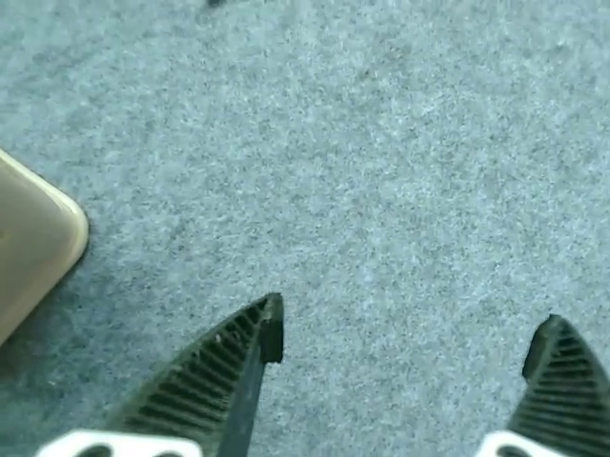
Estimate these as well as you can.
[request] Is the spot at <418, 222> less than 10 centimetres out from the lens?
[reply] No
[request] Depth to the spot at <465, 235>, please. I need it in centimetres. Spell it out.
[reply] Nineteen centimetres
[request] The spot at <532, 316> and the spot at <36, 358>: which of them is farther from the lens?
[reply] The spot at <532, 316>
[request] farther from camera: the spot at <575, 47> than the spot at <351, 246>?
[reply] Yes
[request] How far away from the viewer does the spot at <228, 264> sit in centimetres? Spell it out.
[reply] Eighteen centimetres
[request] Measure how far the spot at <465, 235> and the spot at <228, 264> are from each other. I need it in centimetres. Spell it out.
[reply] Eleven centimetres
